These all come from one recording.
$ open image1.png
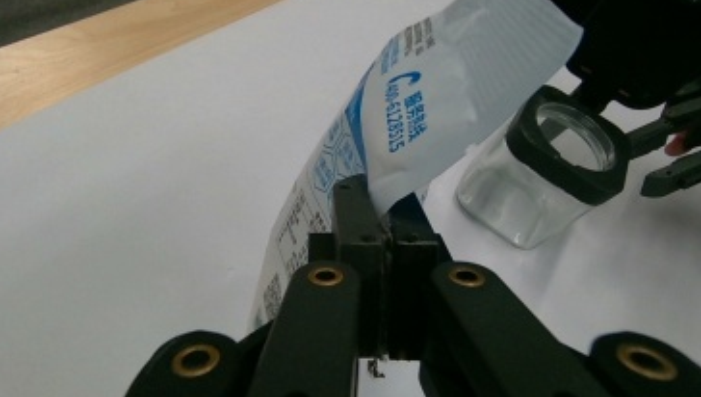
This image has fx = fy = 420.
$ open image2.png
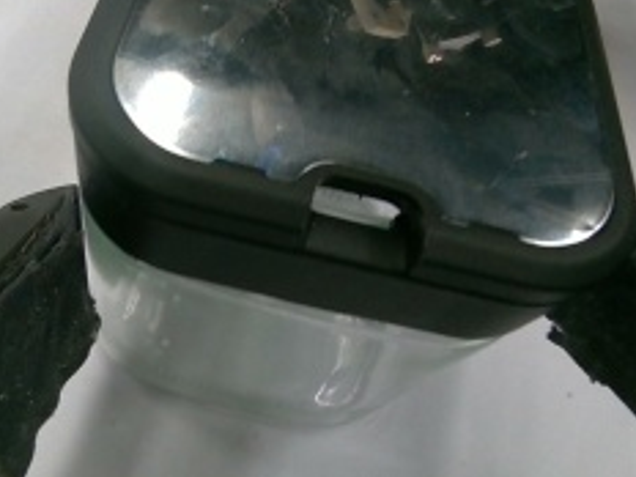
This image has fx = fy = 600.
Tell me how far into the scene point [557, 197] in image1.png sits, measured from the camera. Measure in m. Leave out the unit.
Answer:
0.268
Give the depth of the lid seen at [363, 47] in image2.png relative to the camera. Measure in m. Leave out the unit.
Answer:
0.085
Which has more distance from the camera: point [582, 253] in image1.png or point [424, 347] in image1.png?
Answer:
point [582, 253] in image1.png
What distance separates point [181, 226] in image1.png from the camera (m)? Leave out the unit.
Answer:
0.242
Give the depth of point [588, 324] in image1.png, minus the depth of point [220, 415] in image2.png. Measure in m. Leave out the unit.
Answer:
0.157
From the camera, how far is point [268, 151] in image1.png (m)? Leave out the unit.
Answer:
0.293
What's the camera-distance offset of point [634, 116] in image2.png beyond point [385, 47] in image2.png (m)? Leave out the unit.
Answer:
0.146
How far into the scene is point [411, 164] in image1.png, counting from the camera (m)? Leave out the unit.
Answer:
0.102
